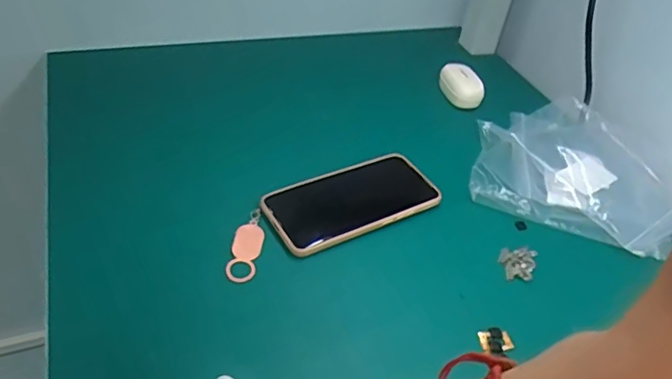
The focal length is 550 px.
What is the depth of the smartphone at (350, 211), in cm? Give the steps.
Edge pixels: (275, 230), (421, 172)
True span across the line of sight ~ 14.8 cm
Span in pixels = sqrt((421 - 275)**2 + (230 - 172)**2) = 157 px
Distance from the camera = focal length * true span / span in pixels = 550 * 14.8 / 157 = 51.8 cm
